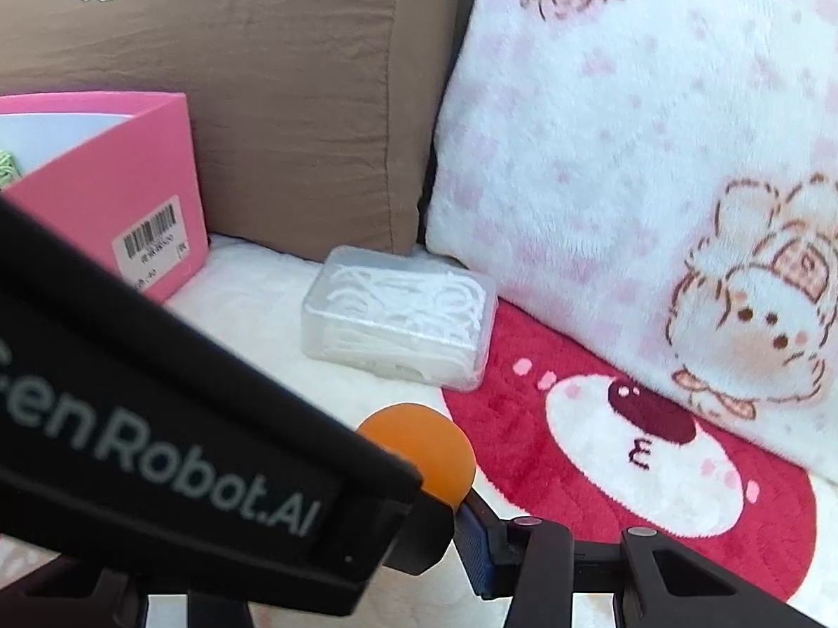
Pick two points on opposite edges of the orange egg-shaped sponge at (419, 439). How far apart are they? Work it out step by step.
Actual size ~ 3.3 cm
Opposite edges: (385, 408), (471, 486)
Size in the image = sqrt((471 - 385)**2 + (486 - 408)**2) = 116 px
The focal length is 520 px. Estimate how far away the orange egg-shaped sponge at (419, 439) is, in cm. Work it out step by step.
Distance = focal length * actual size / size in the image = 520 * 3.3 / 116 = 14.8 cm
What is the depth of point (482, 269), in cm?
28.3
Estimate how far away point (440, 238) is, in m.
0.30
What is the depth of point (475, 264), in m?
0.28
